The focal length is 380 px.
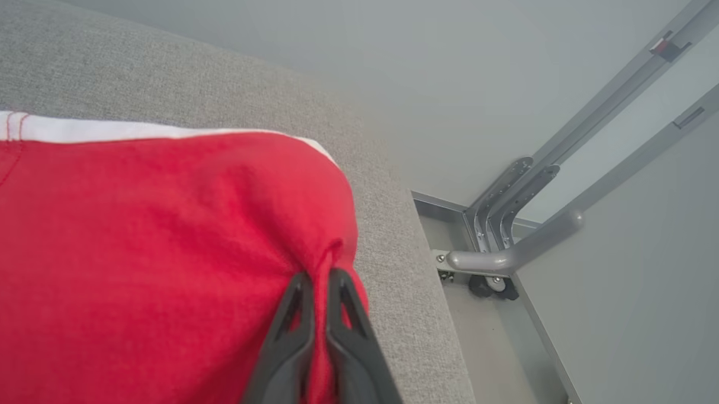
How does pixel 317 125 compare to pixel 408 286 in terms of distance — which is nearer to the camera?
pixel 408 286

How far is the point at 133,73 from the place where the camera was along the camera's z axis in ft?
0.78

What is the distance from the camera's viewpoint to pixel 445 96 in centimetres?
66.8

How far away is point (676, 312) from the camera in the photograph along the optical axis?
494 millimetres

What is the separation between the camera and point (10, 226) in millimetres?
113

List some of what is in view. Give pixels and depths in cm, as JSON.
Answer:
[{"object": "folded red garment", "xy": [56, 288], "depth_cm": 10.4}, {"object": "bench", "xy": [131, 74], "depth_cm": 23.7}]

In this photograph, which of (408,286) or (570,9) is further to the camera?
(570,9)

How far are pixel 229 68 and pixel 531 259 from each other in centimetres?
62.9

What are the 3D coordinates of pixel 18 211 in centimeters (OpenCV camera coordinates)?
(-11.9, 0.2, 11.8)

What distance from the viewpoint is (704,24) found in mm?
593

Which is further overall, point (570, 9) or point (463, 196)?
point (463, 196)

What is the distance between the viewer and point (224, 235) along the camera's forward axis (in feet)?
0.39

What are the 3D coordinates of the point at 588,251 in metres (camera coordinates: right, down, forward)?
(0.364, 0.082, 0.641)

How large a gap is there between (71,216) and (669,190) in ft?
2.23

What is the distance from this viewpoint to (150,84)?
0.779ft

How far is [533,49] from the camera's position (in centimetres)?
62.4

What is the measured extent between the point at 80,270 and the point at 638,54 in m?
0.78
